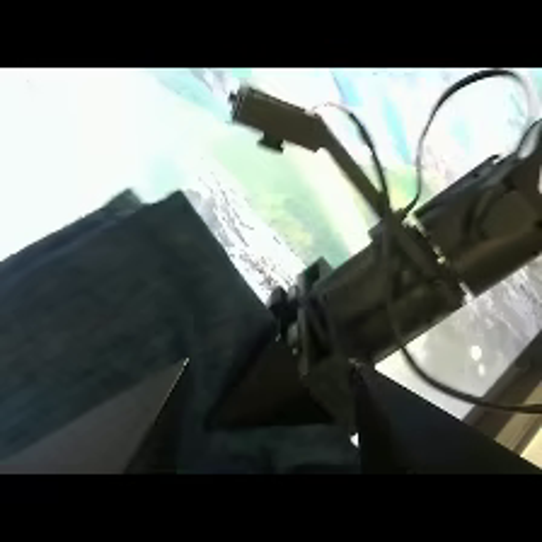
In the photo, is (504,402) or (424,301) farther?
(504,402)

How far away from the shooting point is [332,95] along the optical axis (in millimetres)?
468

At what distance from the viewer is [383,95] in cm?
49.9

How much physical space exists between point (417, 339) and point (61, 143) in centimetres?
30.5

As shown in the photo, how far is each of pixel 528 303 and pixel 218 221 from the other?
0.331m

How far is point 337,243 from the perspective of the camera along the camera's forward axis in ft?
1.455

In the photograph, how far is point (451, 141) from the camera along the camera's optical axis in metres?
0.534

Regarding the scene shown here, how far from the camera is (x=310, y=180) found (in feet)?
1.448

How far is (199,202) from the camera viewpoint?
39.0cm

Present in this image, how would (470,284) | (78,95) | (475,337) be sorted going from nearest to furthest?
(470,284) < (78,95) < (475,337)

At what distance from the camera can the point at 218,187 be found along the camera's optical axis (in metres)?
0.400

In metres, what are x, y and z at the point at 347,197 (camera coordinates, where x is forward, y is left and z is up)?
(0.458, -0.073, 0.065)

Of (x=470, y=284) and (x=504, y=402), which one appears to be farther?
(x=504, y=402)

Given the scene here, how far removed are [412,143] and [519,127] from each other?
16.2 centimetres

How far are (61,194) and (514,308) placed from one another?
0.413m

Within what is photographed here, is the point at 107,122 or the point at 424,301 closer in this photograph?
the point at 424,301

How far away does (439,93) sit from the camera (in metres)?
0.538

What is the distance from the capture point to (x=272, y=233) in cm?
41.5

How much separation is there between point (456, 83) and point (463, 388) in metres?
0.284

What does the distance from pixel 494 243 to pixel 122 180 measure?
225 millimetres

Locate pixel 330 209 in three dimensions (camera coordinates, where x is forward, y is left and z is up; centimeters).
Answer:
(44.6, -5.8, 5.4)

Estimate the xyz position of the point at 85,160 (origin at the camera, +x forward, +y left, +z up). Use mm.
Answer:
(359, 104, 74)

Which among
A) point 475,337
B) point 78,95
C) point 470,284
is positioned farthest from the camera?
point 475,337
